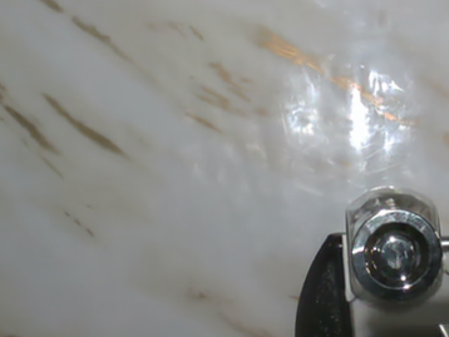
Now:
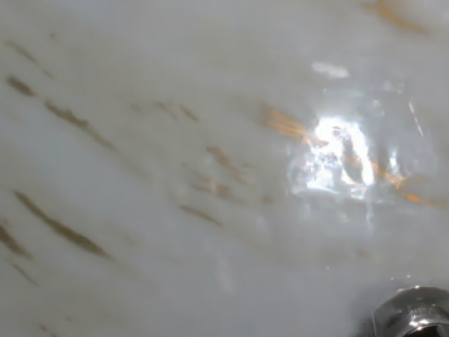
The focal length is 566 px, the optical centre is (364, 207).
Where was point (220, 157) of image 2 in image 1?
[222, 73]
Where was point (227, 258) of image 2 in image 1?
[226, 162]
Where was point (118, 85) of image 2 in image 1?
[136, 5]
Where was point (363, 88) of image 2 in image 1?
[350, 17]
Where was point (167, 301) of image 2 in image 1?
[173, 196]
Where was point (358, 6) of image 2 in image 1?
out of view
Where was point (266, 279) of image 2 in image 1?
[259, 182]
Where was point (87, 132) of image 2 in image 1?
[108, 45]
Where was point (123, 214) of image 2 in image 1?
[137, 119]
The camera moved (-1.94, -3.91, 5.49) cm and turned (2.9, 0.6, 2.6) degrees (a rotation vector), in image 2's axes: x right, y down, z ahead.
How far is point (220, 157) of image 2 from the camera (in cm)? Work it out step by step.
Match in image 1: (222, 73)
Lens distortion: small
With the camera's turn undone = (222, 73) rotated by (-2.9, -0.6, -2.6) degrees = (212, 109)
Disparity in y = 109 - 157 = -48 px
Pixels from centre = 109 - 207 = -98 px
Depth = (focal length * move down - pixels from centre * move ahead) / disparity = (566 * (-3.91) - (-98) * 5.49) / (-48) = (-2213.06 - (-538.02)) / (-48) = -1675.04 / (-48) = 34.9 cm
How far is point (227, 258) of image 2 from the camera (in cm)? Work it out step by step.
Match in image 1: (226, 162)
Lens distortion: small
With the camera's turn undone = (226, 162) rotated by (-2.9, -0.6, -2.6) degrees = (219, 197)
Disparity in y = 197 - 258 = -61 px
Pixels from centre = 197 - 207 = -10 px
Depth = (focal length * move down - pixels from centre * move ahead) / disparity = (566 * (-3.91) - (-10) * 5.49) / (-61) = (-2213.06 - (-54.9)) / (-61) = -2158.16 / (-61) = 35.4 cm
